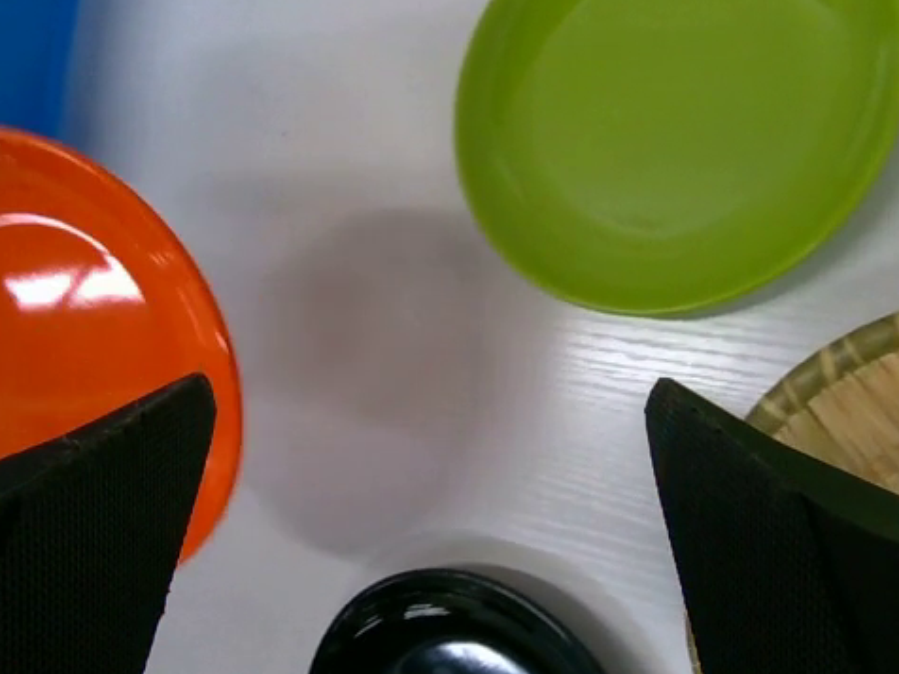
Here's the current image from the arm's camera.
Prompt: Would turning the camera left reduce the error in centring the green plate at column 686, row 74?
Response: No.

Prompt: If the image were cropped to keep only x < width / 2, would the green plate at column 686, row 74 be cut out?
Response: Yes.

